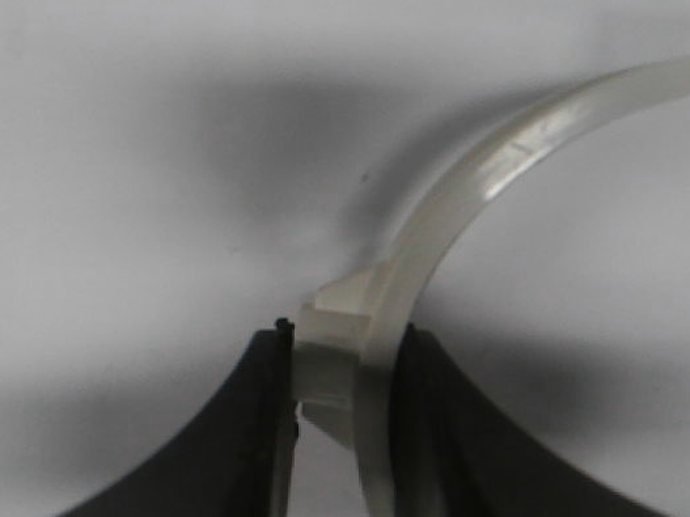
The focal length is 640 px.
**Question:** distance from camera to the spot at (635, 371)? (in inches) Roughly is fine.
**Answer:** About 6 inches

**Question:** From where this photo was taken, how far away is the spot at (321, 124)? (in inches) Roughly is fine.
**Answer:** About 6 inches

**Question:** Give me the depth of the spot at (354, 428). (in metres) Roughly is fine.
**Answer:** About 0.12 metres

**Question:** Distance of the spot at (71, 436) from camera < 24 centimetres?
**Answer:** Yep

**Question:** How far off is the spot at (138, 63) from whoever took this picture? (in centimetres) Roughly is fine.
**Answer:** About 14 centimetres

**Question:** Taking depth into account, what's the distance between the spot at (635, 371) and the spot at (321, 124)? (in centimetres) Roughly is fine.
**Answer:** About 10 centimetres

